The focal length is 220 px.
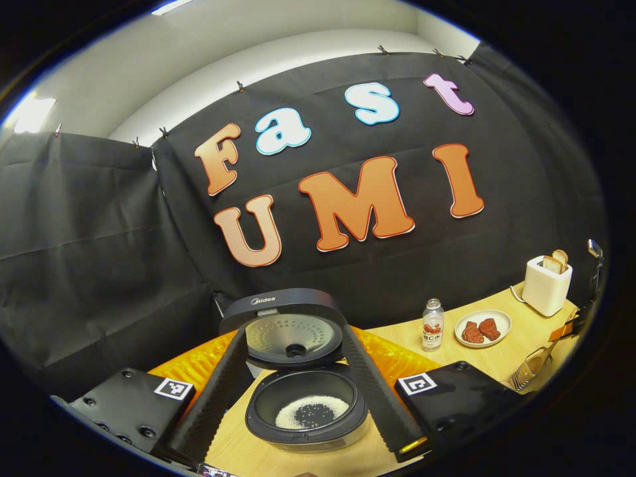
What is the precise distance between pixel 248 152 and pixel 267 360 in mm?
886

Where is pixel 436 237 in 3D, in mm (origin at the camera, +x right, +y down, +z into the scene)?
(426, -5, 672)

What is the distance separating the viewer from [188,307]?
2.693 ft

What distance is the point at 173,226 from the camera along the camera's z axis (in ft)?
3.137

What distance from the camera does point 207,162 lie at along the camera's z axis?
2.894 ft

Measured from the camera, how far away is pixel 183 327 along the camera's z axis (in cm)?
72.7

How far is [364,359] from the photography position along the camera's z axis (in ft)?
0.332

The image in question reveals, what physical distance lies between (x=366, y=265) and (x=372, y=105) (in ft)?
2.331

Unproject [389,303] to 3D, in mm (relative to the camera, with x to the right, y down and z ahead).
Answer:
(287, 283, 768)

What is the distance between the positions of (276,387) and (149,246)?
856mm

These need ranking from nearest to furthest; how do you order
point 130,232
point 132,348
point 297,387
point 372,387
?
1. point 372,387
2. point 297,387
3. point 132,348
4. point 130,232

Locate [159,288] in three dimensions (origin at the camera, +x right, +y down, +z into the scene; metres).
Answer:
(-0.678, 0.250, 0.706)

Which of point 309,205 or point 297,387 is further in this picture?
point 309,205

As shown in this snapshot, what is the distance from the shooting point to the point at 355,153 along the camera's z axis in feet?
2.334

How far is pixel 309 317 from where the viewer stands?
0.333 m

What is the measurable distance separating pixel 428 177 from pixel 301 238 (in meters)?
0.549

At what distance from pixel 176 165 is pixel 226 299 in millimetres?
907

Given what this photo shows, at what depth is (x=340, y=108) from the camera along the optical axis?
0.702m

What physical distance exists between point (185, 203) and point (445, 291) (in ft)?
4.262

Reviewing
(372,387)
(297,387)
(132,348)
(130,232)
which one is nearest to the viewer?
(372,387)

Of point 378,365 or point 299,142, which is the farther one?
point 299,142

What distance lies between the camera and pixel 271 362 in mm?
387
